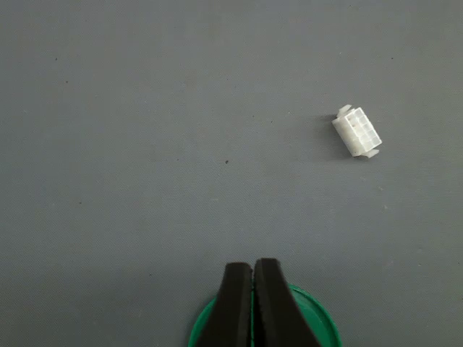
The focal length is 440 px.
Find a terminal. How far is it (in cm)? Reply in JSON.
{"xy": [357, 133], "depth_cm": 23.7}
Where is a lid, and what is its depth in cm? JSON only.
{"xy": [318, 325], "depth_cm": 25.4}
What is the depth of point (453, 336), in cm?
25.5
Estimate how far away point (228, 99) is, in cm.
25.8
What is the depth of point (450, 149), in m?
0.26
